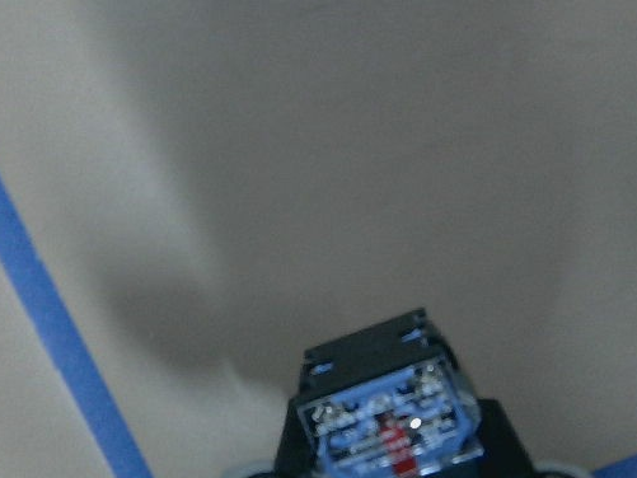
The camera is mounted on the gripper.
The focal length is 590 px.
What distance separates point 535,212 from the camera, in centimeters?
15.9 centimeters

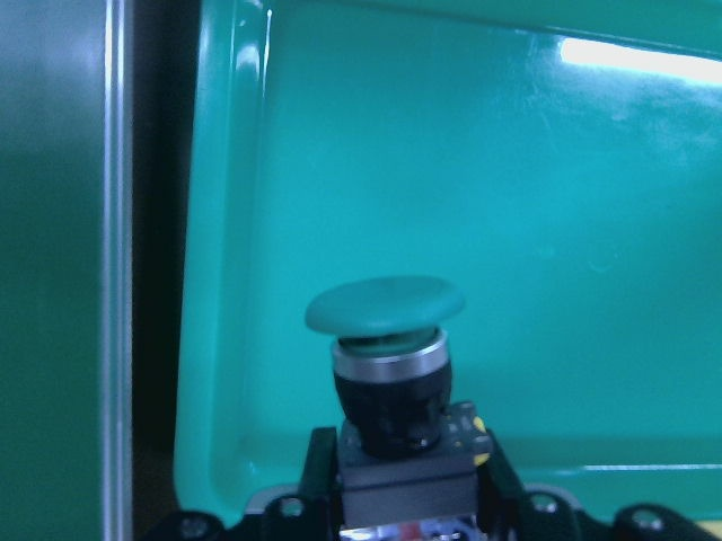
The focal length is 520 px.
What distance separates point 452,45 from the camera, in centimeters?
24.5 centimeters

